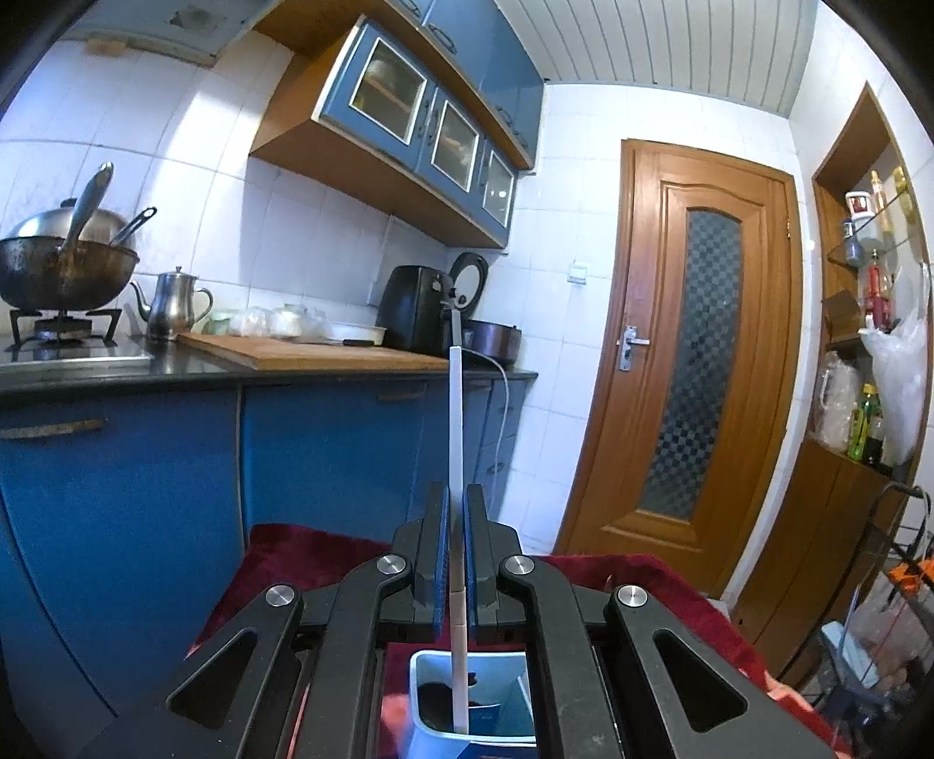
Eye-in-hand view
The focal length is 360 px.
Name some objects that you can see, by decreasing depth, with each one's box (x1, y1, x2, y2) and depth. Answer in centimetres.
1. dark cooking pot: [463, 319, 522, 368], 134.6 cm
2. wooden door: [557, 141, 801, 594], 121.4 cm
3. black air fryer: [376, 265, 452, 356], 108.4 cm
4. white plastic bag: [302, 308, 328, 342], 86.9 cm
5. white plastic bag: [270, 304, 307, 339], 78.3 cm
6. white plastic bag: [229, 307, 270, 337], 70.8 cm
7. metal kettle: [130, 266, 214, 341], 58.9 cm
8. wooden cutting board: [179, 333, 448, 372], 46.5 cm

